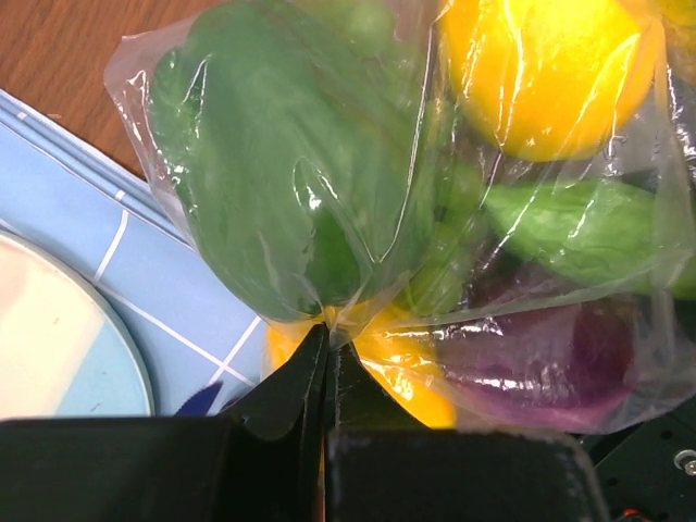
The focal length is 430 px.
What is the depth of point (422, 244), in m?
0.175
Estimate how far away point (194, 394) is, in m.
0.241
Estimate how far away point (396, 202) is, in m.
0.161
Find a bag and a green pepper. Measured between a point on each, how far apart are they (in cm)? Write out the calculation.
Bag: at (455, 174), depth ~ 17.8 cm
Green pepper: at (284, 141), depth ~ 15.1 cm
Difference in the image plane ~ 6.8 cm
Depth difference = 17.8 - 15.1 = 2.7 cm
Distance = sqrt(difference in the image plane**2 + depth difference**2) = sqrt(6.8**2 + 2.7**2) = 7.3 cm
